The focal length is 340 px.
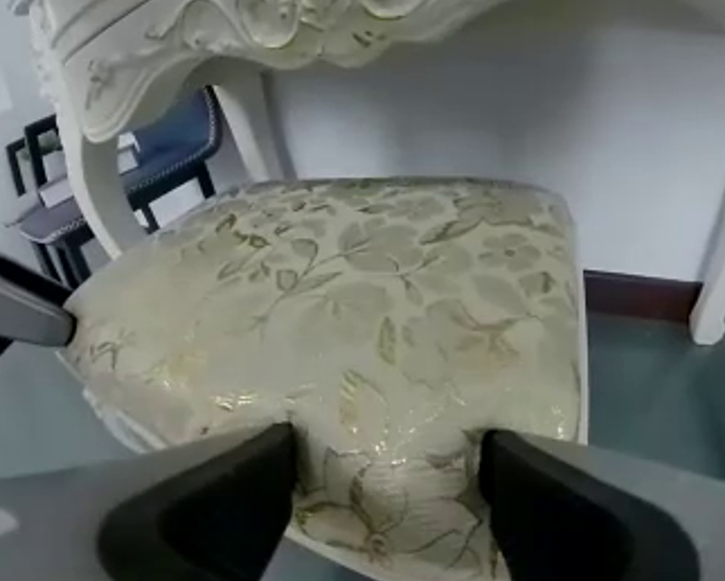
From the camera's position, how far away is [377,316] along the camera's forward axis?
0.12m

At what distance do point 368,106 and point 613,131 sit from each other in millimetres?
433

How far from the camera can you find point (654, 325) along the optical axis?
565 millimetres

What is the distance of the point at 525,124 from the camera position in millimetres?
487

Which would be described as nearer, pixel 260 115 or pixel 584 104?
pixel 584 104

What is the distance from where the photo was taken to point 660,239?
0.49 metres

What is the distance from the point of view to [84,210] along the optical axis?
42.3cm

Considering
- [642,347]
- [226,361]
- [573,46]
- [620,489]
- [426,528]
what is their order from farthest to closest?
[642,347], [573,46], [226,361], [426,528], [620,489]

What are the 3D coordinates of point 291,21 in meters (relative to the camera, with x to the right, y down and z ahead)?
(-0.044, -0.155, 0.164)

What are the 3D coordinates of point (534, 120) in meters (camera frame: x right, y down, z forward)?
(0.280, -0.278, 0.476)

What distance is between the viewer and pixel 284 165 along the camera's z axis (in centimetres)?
75.8

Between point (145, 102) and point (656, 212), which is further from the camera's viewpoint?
point (656, 212)

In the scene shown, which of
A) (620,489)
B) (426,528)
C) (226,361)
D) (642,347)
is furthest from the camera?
(642,347)

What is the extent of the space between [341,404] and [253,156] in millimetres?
696

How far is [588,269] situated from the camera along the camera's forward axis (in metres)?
0.60

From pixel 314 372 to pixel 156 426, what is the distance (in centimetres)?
7.3

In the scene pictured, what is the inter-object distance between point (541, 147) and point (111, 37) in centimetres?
59.5

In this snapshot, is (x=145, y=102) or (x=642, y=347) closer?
(x=145, y=102)

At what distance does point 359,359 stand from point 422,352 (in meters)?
0.02

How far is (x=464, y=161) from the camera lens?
22.80 inches

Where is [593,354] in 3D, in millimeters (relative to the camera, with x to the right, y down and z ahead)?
(443, 129, 570)

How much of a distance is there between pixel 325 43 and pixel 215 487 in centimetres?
20.8

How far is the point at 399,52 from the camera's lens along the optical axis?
497 mm
